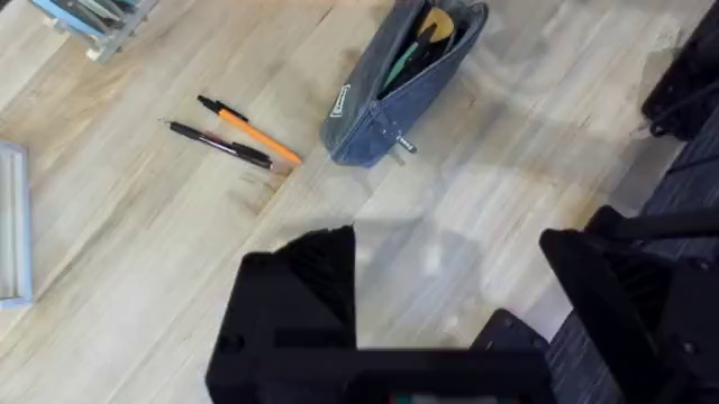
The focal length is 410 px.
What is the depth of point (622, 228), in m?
0.45
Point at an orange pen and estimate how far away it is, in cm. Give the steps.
Location: (228, 113)
Edges: (199, 95), (301, 160)
Apparent size = √((301 - 199)² + (160 - 95)²) = 121 px
Real size ≈ 14.5 cm
Depth = focal length · real size / apparent size = 410 · 14.5 / 121 = 49.1 cm
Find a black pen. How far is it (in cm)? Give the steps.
Location: (245, 153)
Edges: (167, 121), (272, 164)
Apparent size = √((272 - 167)² + (164 - 121)²) = 113 px
Real size ≈ 13.4 cm
Depth = focal length · real size / apparent size = 410 · 13.4 / 113 = 48.6 cm
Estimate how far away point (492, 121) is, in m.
0.50
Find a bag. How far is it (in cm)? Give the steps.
Location: (375, 112)
Edges: (362, 57), (435, 97)
Apparent size = √((435 - 362)² + (97 - 57)²) = 83 px
Real size ≈ 8.9 cm
Depth = focal length · real size / apparent size = 410 · 8.9 / 83 = 44.0 cm
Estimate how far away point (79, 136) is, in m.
0.48
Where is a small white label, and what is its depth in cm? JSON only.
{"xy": [338, 108], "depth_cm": 44.7}
